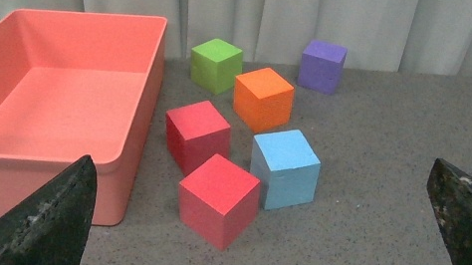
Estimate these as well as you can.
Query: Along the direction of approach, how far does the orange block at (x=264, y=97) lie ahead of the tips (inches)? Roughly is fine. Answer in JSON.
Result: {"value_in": 15}
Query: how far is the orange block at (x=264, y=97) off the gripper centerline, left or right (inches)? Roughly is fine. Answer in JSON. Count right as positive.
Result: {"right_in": 2}
